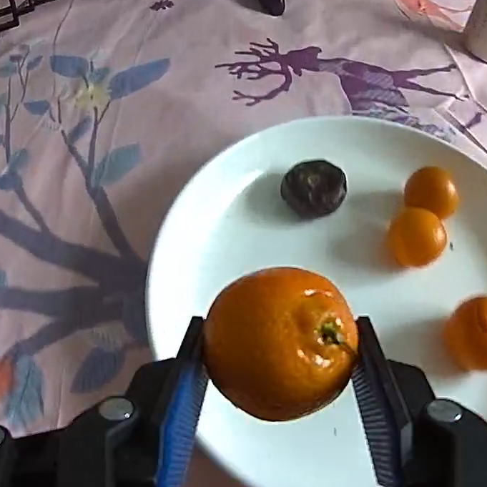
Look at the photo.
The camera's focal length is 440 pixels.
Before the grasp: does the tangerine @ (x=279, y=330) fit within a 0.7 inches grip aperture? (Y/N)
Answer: N
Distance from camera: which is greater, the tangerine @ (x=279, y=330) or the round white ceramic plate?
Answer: round white ceramic plate
